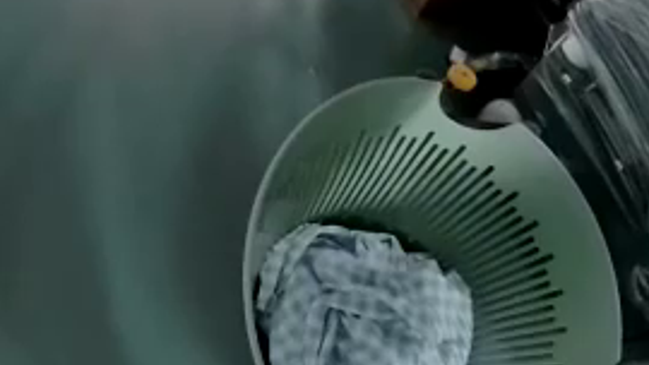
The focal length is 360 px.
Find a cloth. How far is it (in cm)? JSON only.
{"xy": [364, 315], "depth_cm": 37.4}
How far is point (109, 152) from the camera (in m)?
0.469
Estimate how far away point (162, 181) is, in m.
0.484
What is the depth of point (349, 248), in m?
0.447
